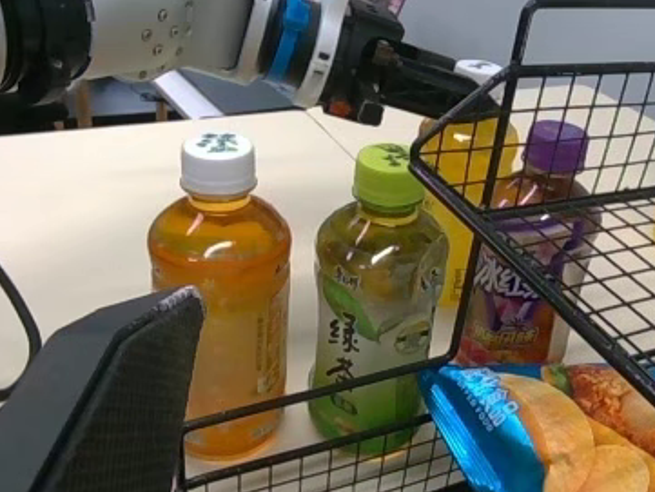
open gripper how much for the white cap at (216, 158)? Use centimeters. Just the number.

2.8

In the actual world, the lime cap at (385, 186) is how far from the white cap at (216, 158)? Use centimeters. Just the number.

6.7

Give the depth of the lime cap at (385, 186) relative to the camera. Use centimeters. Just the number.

28.7

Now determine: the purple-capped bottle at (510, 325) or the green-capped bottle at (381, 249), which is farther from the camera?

purple-capped bottle

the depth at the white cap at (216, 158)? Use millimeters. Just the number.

271

